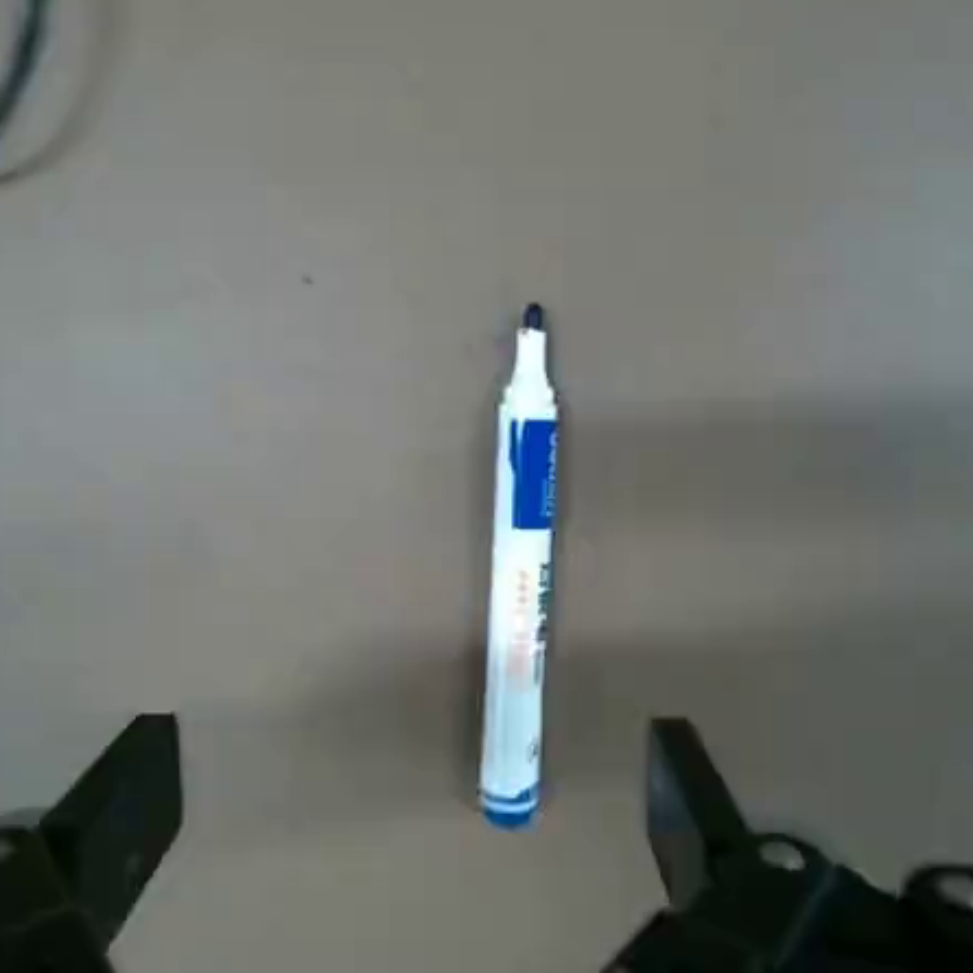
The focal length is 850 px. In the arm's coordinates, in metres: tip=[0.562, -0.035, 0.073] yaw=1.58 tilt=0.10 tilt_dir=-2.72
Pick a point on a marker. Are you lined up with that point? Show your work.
Marker: pixel (517, 582)
Going straight down, the gripper lands at: (448, 637)
Offset right in the image ~ 0.018 m
Offset up in the image ~ 0.017 m
Image right, in the arm's axes = (cos(yaw), sin(yaw)) = (cos(1.58), sin(1.58)) = (-0.009, 1.000)
Image up, in the arm's axes = (-sin(yaw), cos(yaw)) = (-1.000, -0.009)
Move = offset right * image right + offset up * image up = 0.018 * (-0.009, 1.000) + 0.017 * (-1.000, -0.009) = (-0.017, 0.018) m
Goal = tip + move = (0.562, -0.035) + (-0.017, 0.018) = (0.545, -0.017) m
Length of the move = sqrt((-0.017)**2 + 0.018**2) = 0.025 m
Lined up (within 0.02 m)? 0.025 >= 0.02, so no
